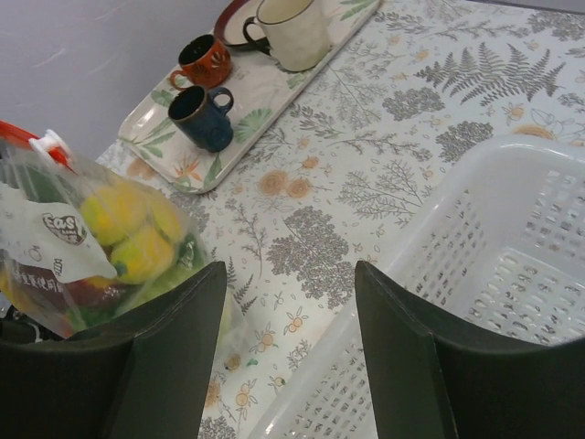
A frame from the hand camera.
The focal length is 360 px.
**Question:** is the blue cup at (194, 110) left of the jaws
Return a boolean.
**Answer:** True

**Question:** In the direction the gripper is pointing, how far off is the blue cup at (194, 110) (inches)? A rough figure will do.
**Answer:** 14 inches

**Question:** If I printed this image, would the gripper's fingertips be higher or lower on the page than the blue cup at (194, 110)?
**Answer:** Lower

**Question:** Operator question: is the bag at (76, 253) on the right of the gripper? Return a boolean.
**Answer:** False

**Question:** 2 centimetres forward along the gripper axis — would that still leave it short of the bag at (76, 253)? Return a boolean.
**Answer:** True

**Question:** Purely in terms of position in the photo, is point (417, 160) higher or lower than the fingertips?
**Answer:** Higher

